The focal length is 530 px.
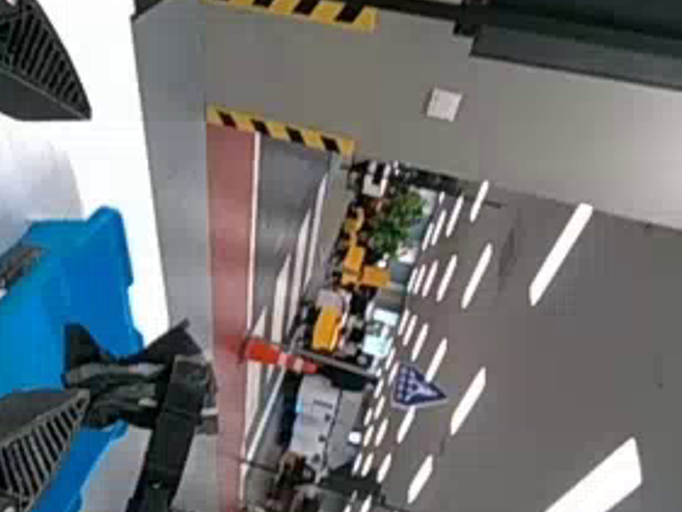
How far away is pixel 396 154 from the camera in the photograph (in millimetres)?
2609

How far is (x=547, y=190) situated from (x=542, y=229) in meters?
3.246

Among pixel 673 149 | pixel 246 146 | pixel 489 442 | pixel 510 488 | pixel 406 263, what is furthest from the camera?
pixel 406 263

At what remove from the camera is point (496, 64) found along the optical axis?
7.325 feet

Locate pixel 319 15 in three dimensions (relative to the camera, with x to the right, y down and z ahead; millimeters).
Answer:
(-99, -1033, 2248)

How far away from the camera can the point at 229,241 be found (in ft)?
12.499

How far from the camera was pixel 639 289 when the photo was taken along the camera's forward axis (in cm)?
355.5

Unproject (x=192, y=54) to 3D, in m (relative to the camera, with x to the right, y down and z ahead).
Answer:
(-0.689, -0.938, 2.363)

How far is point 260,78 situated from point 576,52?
1435 millimetres

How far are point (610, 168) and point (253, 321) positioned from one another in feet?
11.957

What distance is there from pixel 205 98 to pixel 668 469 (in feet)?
9.711

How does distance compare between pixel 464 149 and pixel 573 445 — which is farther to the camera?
pixel 573 445

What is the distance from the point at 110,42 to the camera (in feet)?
1.665

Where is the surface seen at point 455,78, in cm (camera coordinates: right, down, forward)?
(47.6, -75.8, 231.2)

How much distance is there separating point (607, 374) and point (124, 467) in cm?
309.2

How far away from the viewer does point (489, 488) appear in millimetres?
4860

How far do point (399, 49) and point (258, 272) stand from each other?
304.7 cm

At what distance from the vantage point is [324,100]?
2504mm

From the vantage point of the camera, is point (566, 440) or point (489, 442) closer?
point (566, 440)

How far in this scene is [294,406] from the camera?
7.991 m

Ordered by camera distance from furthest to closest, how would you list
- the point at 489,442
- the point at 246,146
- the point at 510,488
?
1. the point at 489,442
2. the point at 510,488
3. the point at 246,146

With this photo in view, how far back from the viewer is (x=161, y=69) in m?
2.122

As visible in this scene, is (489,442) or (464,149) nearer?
(464,149)
